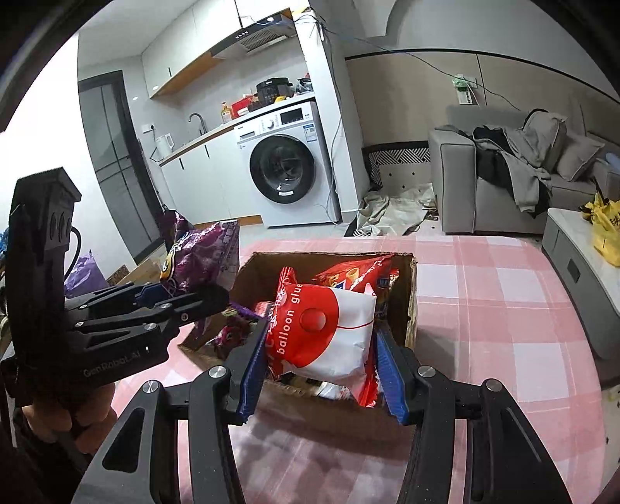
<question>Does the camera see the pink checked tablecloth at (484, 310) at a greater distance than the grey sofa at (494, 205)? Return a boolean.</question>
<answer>false</answer>
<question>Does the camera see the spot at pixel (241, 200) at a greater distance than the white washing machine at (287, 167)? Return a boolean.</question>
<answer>true</answer>
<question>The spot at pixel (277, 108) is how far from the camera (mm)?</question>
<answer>1461 mm</answer>
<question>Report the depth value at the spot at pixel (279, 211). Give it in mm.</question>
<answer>1993 mm</answer>
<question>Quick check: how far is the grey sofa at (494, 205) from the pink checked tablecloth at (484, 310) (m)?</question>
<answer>1.164 m</answer>
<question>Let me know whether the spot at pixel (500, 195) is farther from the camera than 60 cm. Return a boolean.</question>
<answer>true</answer>
